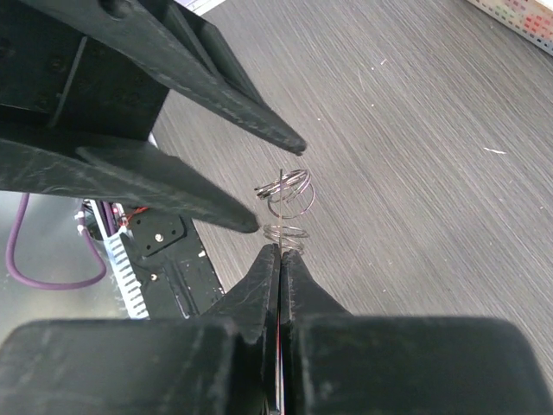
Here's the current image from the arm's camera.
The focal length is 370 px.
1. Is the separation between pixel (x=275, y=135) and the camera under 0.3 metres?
Yes.
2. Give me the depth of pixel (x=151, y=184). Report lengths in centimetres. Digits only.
14.1
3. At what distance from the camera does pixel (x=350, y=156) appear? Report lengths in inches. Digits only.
18.9
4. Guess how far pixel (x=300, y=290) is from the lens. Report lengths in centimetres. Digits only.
9.8
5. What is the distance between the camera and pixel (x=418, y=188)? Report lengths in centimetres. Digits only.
45.0
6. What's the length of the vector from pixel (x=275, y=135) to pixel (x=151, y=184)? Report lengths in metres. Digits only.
0.050
